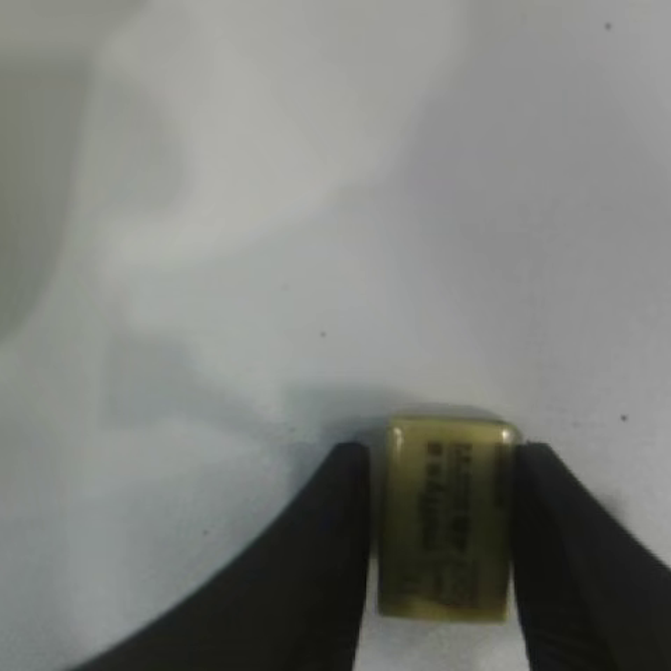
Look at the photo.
Query: How wide does the hand have to open to take the yellow eraser at column 448, row 489? Use mm. Just the number.
Result: 20
Query: I'm curious how long the yellow eraser at column 448, row 489 is. Use mm. Just the number.
Result: 32
